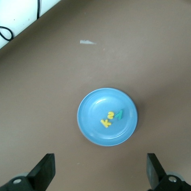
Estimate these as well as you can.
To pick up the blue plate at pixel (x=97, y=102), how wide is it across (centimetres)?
~19.9 cm
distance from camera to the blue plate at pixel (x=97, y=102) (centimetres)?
~52.2 cm
